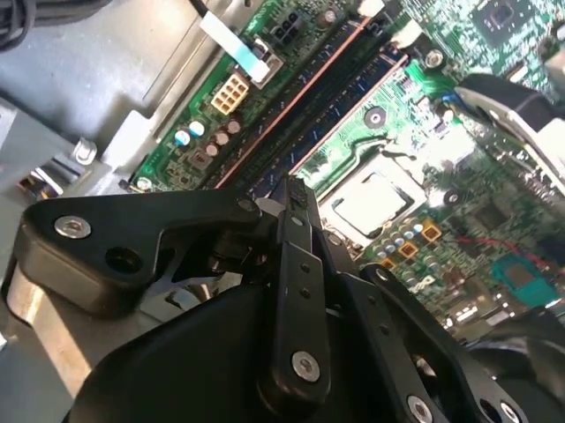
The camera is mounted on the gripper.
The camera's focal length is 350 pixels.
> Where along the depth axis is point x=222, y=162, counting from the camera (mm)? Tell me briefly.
194 mm from the camera.
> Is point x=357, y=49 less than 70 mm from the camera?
no
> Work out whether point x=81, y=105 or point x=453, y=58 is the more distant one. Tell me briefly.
The more distant is point x=81, y=105.
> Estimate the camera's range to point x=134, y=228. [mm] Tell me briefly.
The depth is 77 mm.
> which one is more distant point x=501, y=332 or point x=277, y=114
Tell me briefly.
Looks like point x=501, y=332.
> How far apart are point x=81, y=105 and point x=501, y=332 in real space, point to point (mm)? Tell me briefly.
Estimated: 282 mm.
